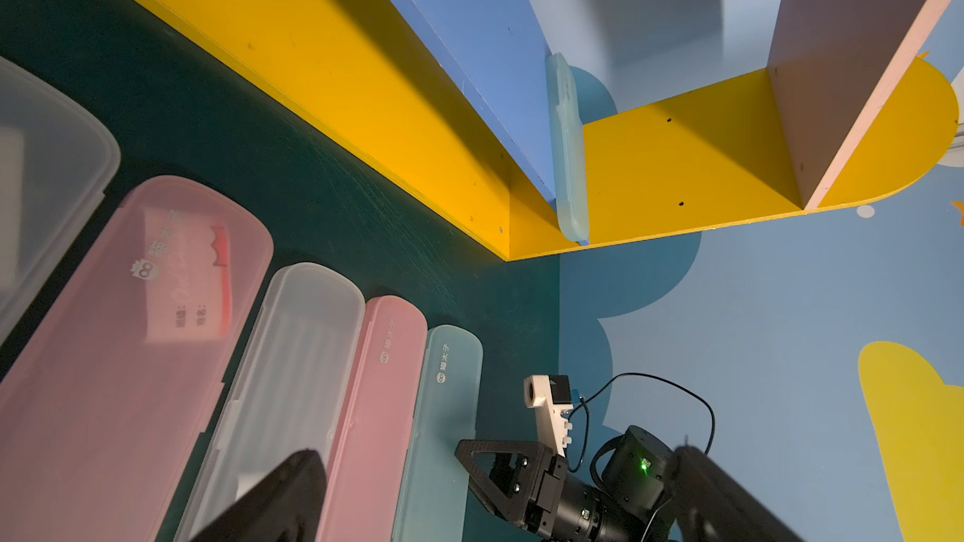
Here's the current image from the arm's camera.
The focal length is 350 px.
Question: Which direction along each gripper axis, and how far, to get the fingertips on the teal case at pixel x=434, y=481?
Answer: 6.5 centimetres to the left; 26.0 centimetres down; 15.7 centimetres forward.

